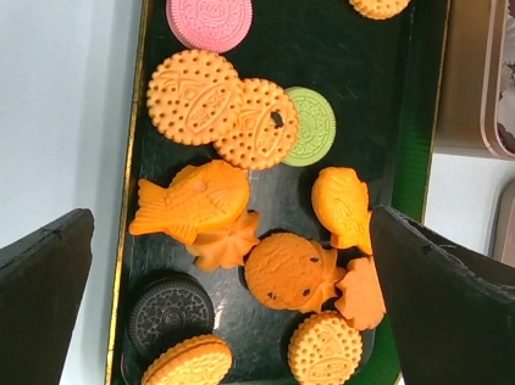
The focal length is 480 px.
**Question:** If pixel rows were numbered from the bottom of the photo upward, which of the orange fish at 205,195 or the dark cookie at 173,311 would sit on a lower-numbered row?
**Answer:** The dark cookie

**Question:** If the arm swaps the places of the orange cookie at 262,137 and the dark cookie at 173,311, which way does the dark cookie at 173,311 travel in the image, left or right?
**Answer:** Right

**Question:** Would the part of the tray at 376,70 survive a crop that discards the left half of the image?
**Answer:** Yes

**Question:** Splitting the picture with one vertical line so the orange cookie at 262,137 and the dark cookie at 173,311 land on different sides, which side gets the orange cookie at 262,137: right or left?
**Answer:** Right

